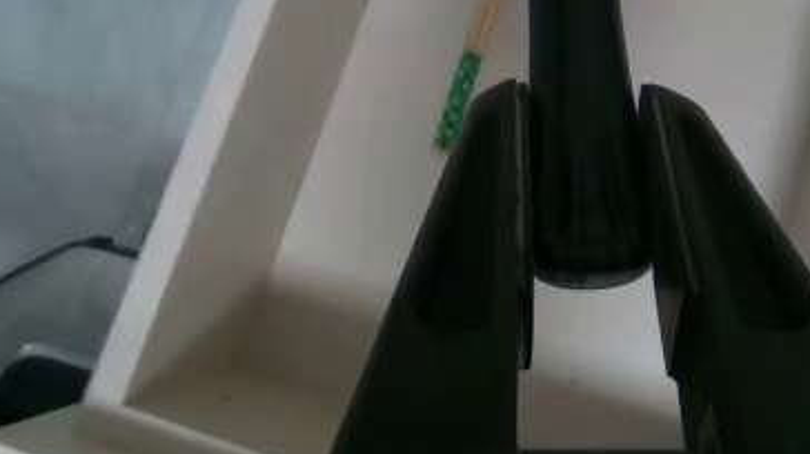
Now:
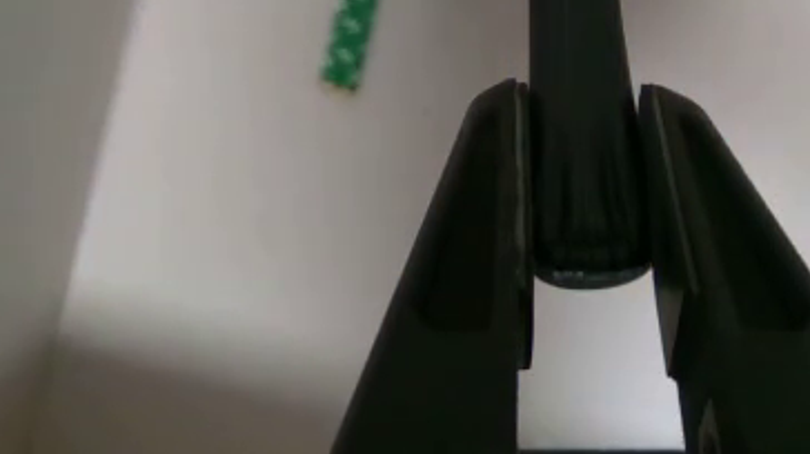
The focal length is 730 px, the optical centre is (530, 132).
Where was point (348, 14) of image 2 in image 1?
[451, 110]
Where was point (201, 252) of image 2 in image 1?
[355, 242]
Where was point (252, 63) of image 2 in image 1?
[395, 135]
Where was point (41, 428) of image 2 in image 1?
[249, 343]
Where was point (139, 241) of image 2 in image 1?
[320, 233]
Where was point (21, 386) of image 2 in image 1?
[248, 311]
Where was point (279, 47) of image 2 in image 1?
[410, 127]
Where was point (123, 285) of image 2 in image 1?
[308, 259]
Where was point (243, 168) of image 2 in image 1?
[384, 194]
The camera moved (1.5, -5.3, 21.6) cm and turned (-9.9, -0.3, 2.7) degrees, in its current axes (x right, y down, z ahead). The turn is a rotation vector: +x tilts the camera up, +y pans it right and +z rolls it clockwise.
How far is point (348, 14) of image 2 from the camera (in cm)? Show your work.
Same point in image 1: (451, 110)
Lens distortion: small
With the camera's turn undone = (451, 110) rotated by (9.9, 0.3, -2.7) degrees = (449, -14)
Shift in x = 449 - 348 = 101 px
Pixels from centre = 449 - 530 = -81 px
Depth = (focal length · move right - pixels from centre · move ahead) / shift = (730 · 1.5 - (-81) · 21.6) / 101 = (1095 - (-1749.6)) / 101 = 2844.6 / 101 = 28.2 cm
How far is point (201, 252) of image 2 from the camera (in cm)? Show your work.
Same point in image 1: (355, 242)
Lens distortion: small
With the camera's turn undone = (355, 242) rotated by (9.9, 0.3, -2.7) degrees = (363, 123)
Shift in x = 363 - 201 = 162 px
Pixels from centre = 363 - 530 = -167 px
Depth = (focal length · move right - pixels from centre · move ahead) / shift = (730 · 1.5 - (-167) · 21.6) / 162 = (1095 - (-3607.2)) / 162 = 4702.2 / 162 = 29.0 cm
